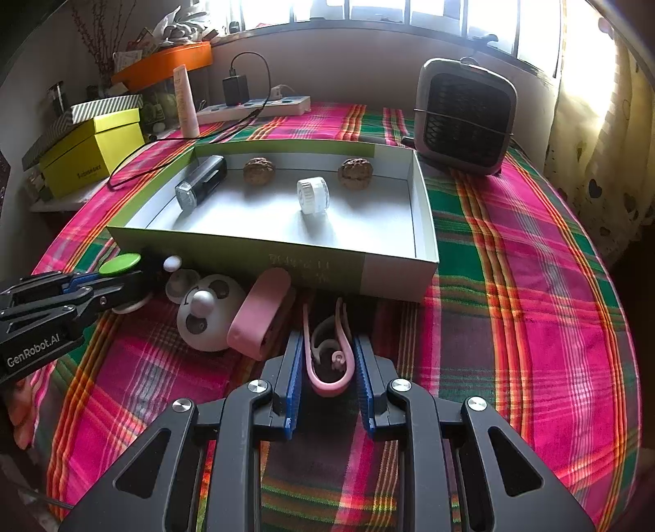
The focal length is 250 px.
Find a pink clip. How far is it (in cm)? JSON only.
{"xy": [256, 327], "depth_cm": 11.2}
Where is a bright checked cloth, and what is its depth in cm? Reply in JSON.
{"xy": [519, 322], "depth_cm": 12.9}
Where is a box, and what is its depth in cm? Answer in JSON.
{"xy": [389, 246], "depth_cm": 17.1}
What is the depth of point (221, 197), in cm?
21.6
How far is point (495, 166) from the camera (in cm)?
22.7
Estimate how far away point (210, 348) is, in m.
0.119
